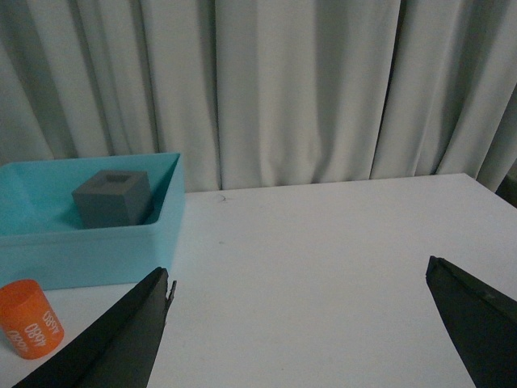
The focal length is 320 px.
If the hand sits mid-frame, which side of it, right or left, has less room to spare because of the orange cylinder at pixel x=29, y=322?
left
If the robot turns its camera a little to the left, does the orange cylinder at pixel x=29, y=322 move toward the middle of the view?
yes
